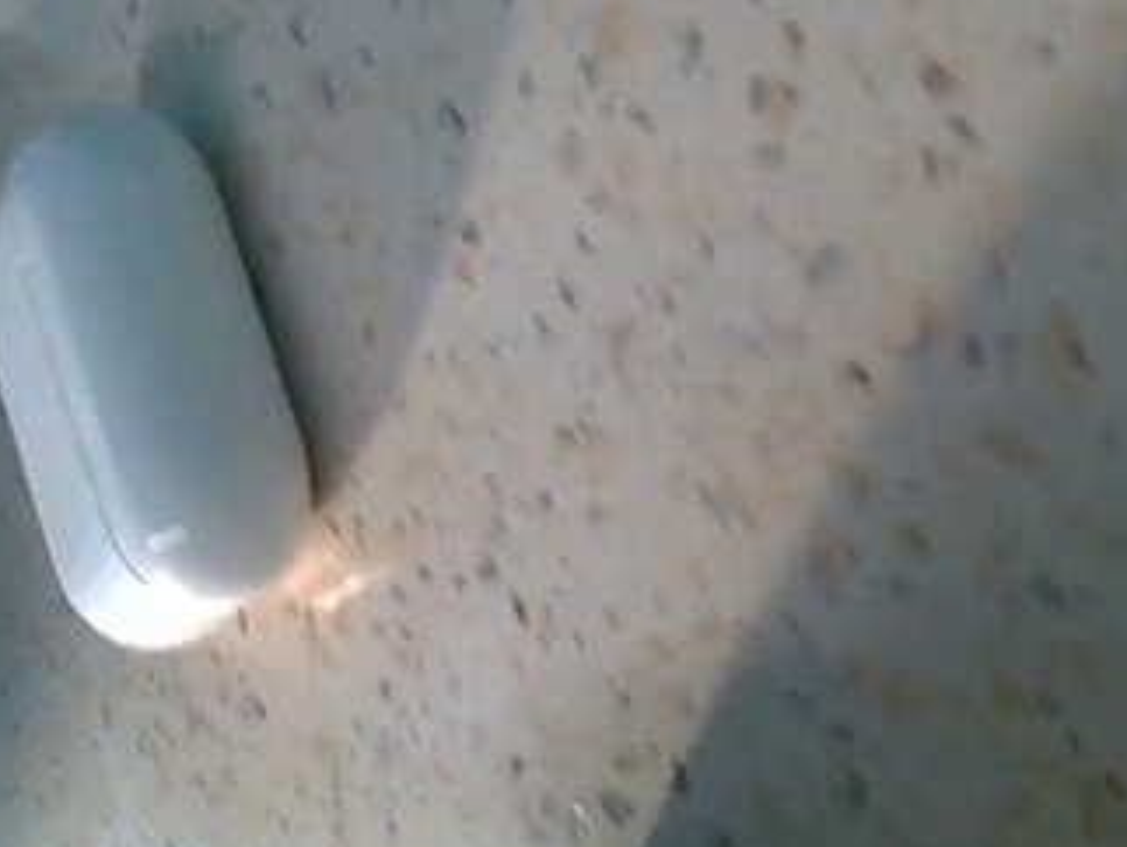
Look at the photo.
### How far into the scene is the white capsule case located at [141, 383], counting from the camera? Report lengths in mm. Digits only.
143

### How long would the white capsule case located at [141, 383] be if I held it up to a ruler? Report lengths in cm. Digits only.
5.7

